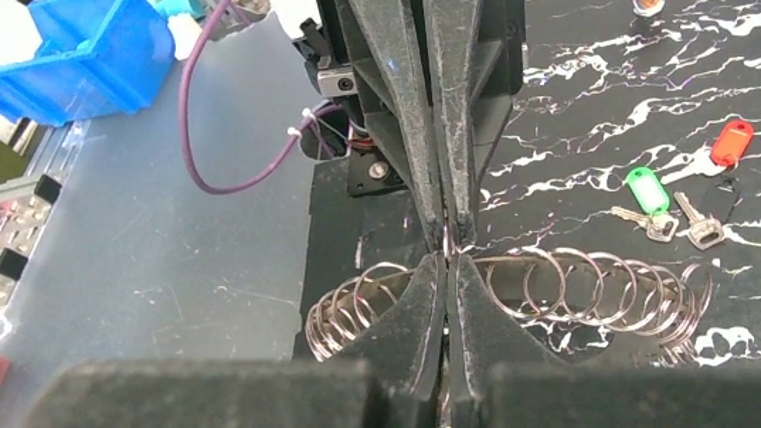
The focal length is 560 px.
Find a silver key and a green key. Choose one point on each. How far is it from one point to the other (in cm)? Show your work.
Silver key: at (706, 233), depth: about 42.1 cm
Green key: at (644, 183), depth: about 46.0 cm
Offset across the image: about 5.2 cm
Depth offset = 46.0 - 42.1 = 3.9 cm
Total distance = sqrt(offset across the image^2 + depth offset^2) = sqrt(5.2^2 + 3.9^2) = 6.5 cm
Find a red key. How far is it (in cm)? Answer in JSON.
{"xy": [734, 138], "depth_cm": 45.7}
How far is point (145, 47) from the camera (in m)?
0.752
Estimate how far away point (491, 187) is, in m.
0.509
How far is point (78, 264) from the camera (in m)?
0.624
